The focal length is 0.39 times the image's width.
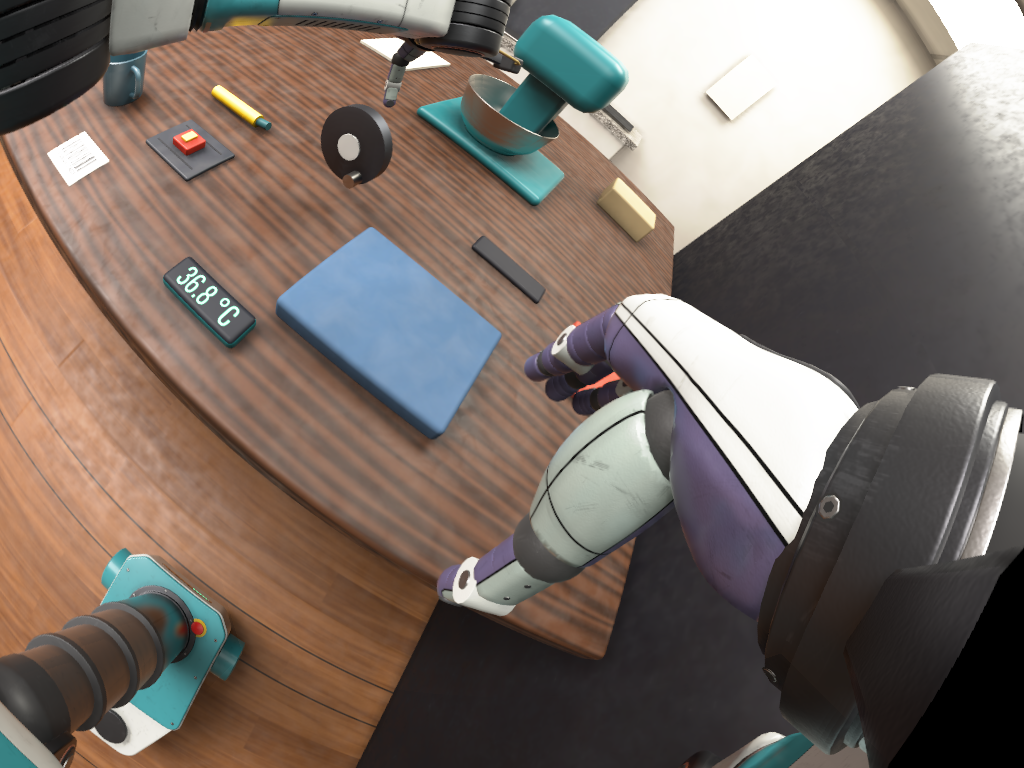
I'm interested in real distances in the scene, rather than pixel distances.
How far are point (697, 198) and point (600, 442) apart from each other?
9.044ft

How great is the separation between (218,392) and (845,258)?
1.171 m

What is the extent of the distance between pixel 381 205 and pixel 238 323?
335 millimetres

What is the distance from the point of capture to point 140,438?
32.97 inches

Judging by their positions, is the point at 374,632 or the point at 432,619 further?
the point at 432,619

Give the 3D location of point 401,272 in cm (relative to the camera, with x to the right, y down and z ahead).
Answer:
(-15.3, -15.4, 52.3)

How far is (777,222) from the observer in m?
1.000

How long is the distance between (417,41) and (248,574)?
128.4 centimetres

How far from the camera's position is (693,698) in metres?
0.396

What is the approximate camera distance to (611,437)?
0.269 feet

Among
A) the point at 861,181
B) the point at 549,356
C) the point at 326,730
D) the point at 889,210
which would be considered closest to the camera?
the point at 549,356

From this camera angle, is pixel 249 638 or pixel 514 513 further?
pixel 249 638

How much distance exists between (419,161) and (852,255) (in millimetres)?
982

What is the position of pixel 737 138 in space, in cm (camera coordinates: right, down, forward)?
(138.3, -150.6, 184.8)

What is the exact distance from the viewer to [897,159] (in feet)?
1.954

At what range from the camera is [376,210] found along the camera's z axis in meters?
0.589

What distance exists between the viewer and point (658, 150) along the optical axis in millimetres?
2116

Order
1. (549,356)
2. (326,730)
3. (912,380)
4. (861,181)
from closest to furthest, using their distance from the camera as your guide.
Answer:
1. (549,356)
2. (912,380)
3. (861,181)
4. (326,730)

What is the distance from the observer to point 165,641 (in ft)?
1.351

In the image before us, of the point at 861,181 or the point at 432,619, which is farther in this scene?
the point at 432,619

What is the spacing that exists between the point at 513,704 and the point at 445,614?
0.524 meters

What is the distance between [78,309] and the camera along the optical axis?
77.8cm

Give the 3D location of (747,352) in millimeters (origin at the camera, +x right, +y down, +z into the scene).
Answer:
(48, -6, 71)
